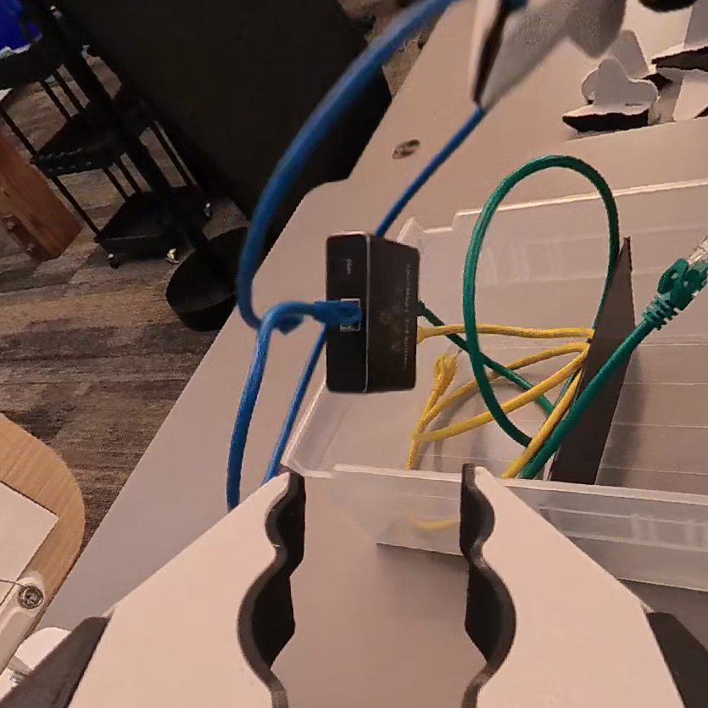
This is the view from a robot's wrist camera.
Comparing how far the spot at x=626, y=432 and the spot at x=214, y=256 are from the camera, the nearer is the spot at x=626, y=432.
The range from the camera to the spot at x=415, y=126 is 36.2 in.
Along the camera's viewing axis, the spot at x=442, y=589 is 15.5 in out.
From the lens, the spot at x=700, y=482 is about 14.8 in away.
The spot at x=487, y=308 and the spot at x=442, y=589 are 8.7 in apart.
